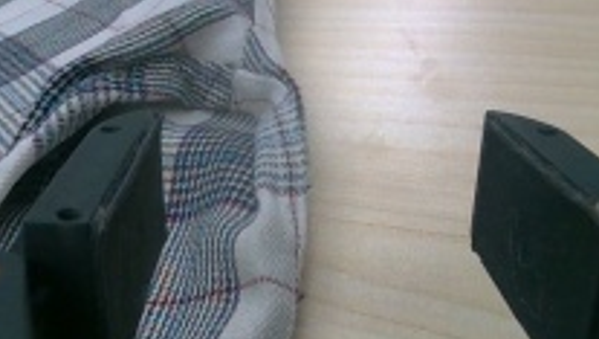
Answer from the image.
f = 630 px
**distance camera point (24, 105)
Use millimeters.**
The depth is 217 mm.

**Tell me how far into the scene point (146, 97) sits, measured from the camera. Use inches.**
Depth: 7.8 in.

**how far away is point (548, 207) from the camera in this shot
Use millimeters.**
Its depth is about 84 mm.

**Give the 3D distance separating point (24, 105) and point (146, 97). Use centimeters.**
Estimated: 5.2 cm.

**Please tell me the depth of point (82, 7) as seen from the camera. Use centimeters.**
The camera is 27.0 cm from point (82, 7).

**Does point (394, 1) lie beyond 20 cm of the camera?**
yes

